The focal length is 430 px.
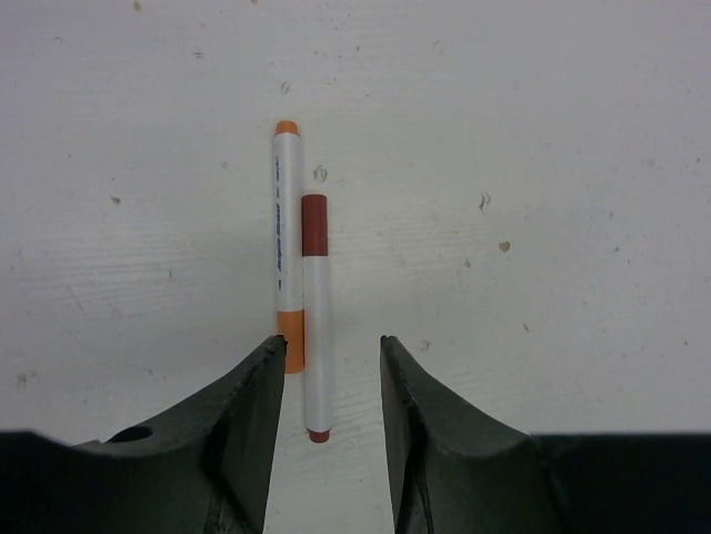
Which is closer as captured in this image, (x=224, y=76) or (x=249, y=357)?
(x=249, y=357)

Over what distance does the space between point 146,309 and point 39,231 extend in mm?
59

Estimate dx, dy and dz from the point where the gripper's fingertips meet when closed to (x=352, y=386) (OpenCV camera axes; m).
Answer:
(0.003, 0.036, 0.076)

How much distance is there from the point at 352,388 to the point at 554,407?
11.8cm

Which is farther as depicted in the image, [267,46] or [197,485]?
[267,46]

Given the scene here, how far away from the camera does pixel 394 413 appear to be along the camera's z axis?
0.101 metres

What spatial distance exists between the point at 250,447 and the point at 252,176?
152 millimetres

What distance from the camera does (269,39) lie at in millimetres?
215

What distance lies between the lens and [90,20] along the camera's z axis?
0.200 meters

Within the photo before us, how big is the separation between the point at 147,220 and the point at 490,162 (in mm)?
179

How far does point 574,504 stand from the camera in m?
0.031

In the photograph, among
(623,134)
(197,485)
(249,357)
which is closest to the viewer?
(197,485)

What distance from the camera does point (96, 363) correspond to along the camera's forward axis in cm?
20.3

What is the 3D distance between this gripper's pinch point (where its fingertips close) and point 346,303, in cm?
7.6

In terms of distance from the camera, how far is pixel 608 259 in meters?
0.251

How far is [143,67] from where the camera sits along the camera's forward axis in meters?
0.205

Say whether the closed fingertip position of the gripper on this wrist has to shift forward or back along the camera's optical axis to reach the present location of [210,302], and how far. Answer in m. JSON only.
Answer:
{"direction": "forward", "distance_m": 0.063}

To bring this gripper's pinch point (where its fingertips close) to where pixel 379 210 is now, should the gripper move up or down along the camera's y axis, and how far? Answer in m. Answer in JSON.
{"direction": "up", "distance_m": 0.055}

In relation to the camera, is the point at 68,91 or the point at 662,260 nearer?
the point at 68,91

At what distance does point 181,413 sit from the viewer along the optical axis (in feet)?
0.273

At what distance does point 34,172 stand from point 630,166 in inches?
12.37

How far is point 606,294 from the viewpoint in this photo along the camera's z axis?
9.88 inches

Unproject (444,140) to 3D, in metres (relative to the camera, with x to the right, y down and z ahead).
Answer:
(0.044, -0.069, 0.232)

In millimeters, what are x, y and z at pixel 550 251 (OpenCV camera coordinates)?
(106, -10, 244)

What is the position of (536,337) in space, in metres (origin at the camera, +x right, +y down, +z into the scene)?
(0.098, 0.038, 0.243)

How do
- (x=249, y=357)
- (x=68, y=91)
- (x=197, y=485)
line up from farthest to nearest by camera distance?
(x=68, y=91) > (x=249, y=357) > (x=197, y=485)

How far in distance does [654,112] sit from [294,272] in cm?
23.2
